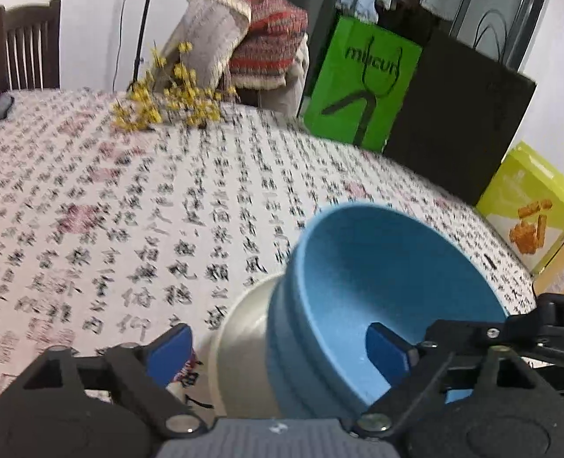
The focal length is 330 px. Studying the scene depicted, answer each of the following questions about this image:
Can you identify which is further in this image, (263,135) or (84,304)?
(263,135)

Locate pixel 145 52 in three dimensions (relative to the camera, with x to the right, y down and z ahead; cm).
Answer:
(-76.9, -101.6, 156.0)

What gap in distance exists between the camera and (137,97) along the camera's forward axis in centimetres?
48.7

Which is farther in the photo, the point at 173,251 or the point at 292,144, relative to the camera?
the point at 292,144

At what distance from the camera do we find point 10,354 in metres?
0.18

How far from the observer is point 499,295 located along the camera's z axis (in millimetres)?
430

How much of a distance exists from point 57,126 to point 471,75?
2.724ft

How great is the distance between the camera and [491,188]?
0.64m

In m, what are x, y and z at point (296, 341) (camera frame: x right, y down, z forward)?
(0.006, 0.045, 0.126)

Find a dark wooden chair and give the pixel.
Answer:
(26, 43)

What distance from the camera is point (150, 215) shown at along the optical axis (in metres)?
0.35

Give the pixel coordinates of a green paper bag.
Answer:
(364, 83)

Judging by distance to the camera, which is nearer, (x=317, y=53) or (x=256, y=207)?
(x=256, y=207)

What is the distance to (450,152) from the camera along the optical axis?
0.67 m

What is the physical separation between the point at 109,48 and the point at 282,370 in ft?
6.78

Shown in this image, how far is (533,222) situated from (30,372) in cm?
75.0

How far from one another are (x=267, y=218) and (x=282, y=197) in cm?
6.1

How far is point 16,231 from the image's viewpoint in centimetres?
26.9

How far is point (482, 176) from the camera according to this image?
64.6 centimetres
